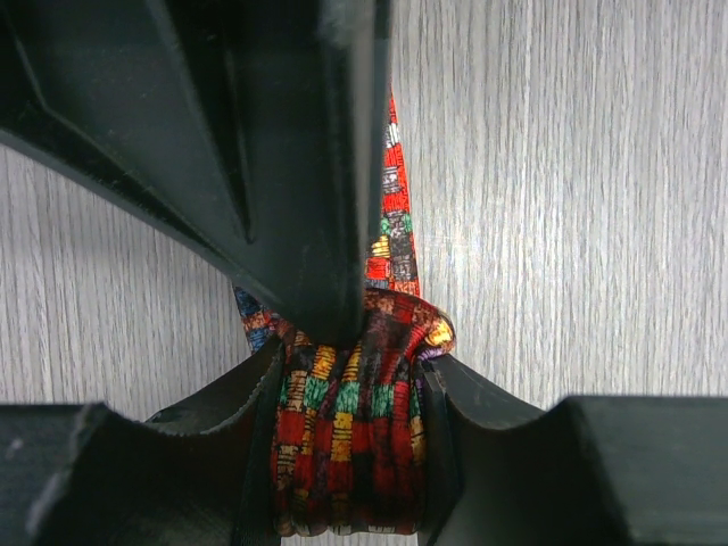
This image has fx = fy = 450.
**Question:** How far apart are the surface at 378,412 and the surface at 640,185 in real space, point to point? A rough figure will do.
**Answer:** About 12 centimetres apart.

**Question:** How far off is the surface at 156,386 from the surface at 255,280? A rough figure will do.
**Answer:** ~9 centimetres

**Question:** Quick one: depth of the surface at 345,518? A rough figure will do.
**Answer:** It's about 9 centimetres away.

**Question:** How far would I have to move to get from the surface at 266,389 to the surface at 345,518 in a straight line? A rough figure will do.
**Answer:** Roughly 3 centimetres in a straight line.

**Question:** how far away is the surface at 378,412 from the camera in this shot
A rough figure will do.
**Answer:** 10 centimetres.

**Question:** Does the surface at 266,389 appear deeper in the image than the surface at 446,302?
**Answer:** no

